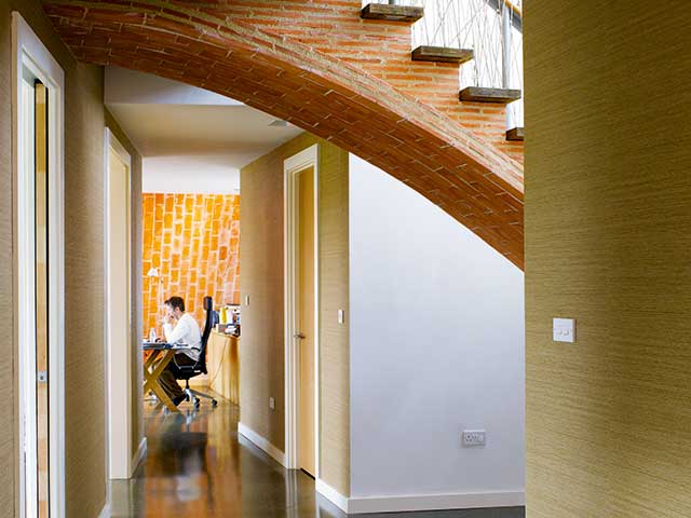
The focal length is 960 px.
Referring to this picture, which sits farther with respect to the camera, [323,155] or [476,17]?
[323,155]

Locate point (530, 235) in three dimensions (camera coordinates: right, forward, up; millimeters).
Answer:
(669, 3457, 84)

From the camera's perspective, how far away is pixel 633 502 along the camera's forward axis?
2.77 m

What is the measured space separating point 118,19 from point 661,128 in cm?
234

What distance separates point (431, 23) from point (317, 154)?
1.74m

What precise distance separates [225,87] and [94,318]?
1588 mm

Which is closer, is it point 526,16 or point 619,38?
point 619,38

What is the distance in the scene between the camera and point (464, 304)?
6.17 meters

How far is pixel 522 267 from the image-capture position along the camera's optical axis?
570cm

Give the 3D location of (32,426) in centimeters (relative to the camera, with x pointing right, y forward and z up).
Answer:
(-138, 422, -74)

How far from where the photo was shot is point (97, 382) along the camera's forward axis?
5672 millimetres

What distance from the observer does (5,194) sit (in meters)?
3.22

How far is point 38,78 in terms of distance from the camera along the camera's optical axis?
3984 mm

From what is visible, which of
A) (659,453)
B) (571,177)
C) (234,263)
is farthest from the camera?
(234,263)

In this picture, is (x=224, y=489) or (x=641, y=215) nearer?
(x=641, y=215)

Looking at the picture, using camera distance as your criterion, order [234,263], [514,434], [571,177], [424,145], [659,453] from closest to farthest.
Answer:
[659,453], [571,177], [424,145], [514,434], [234,263]

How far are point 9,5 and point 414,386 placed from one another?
3646mm

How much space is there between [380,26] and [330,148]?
2.07 meters

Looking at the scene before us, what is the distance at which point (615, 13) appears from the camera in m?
2.91

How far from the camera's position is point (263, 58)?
165 inches

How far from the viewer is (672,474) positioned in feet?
8.45

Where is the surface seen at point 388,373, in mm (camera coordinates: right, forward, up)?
(269, 6043, -726)

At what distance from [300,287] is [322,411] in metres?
1.31
